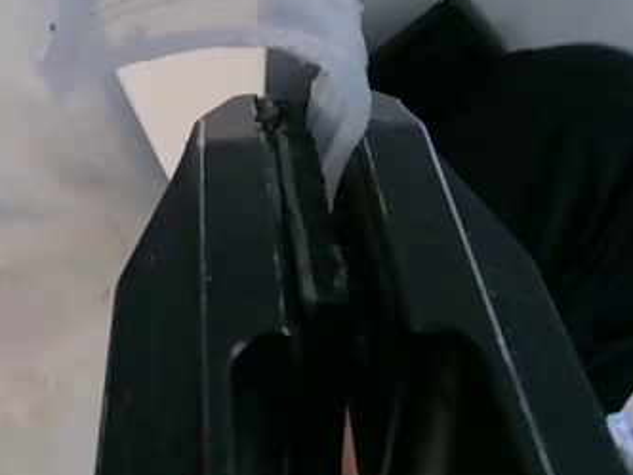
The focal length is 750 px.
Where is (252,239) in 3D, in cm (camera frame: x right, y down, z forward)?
(-0.5, 0.0, 6.1)

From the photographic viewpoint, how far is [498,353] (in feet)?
0.20

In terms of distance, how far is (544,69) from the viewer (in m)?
0.80

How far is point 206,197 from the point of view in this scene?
0.06m

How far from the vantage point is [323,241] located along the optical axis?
0.07m

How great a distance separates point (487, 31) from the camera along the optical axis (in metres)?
0.80

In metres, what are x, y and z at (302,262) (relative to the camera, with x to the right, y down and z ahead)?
(-0.001, 0.002, 0.063)

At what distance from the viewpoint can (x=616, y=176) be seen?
2.803 ft

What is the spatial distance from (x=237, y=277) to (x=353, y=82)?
2.3 centimetres

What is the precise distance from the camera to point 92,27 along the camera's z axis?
7.4 centimetres

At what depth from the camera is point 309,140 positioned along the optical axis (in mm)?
72

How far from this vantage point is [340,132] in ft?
0.23

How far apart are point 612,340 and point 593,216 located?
0.16 metres

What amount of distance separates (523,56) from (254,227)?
2.554ft

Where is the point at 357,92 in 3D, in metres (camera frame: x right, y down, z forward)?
(0.004, -0.014, 0.070)
